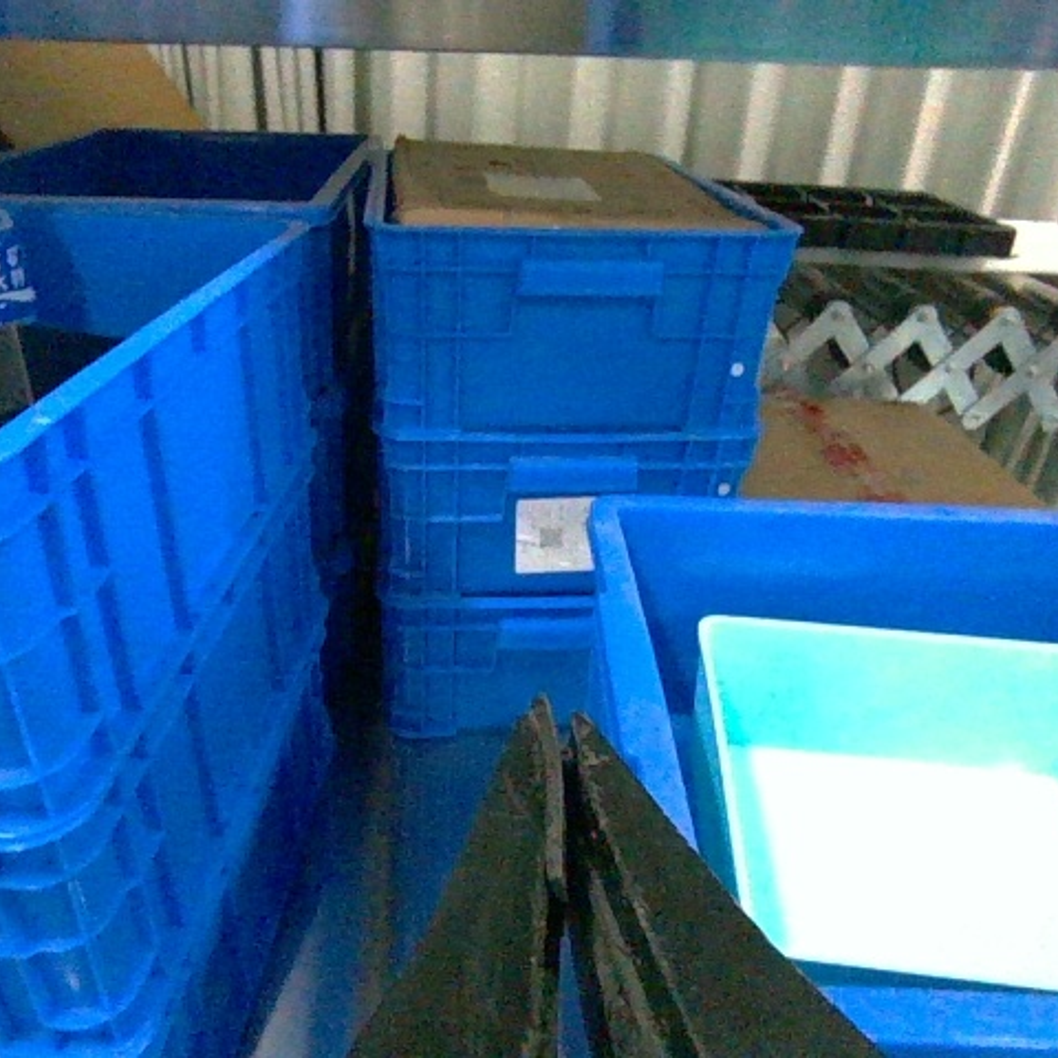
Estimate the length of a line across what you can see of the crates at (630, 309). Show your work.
Physical size: about 29.6 cm
Opposite edges: (376, 297), (770, 316)
Size in the image = sqrt((770 - 376)^2 + (316 - 297)^2) = 394 px
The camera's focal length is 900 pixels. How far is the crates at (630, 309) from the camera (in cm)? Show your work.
Depth = focal length * physical size / size in the image = 900 * 29.6 / 394 = 67.6 cm
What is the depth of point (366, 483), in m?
0.856
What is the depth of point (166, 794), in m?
0.456
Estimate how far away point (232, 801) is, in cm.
56.0
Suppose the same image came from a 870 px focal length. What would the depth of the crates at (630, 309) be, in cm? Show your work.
Depth = focal length * physical size / size in the image = 870 * 29.6 / 394 = 65.4 cm
